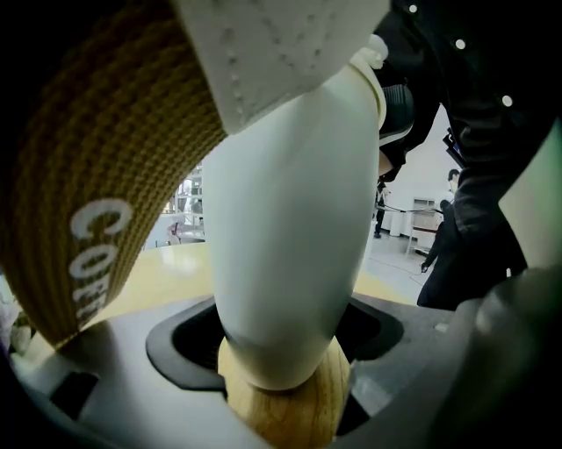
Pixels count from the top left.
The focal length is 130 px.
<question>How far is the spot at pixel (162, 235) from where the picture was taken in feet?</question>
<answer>Approximately 5.4 ft</answer>
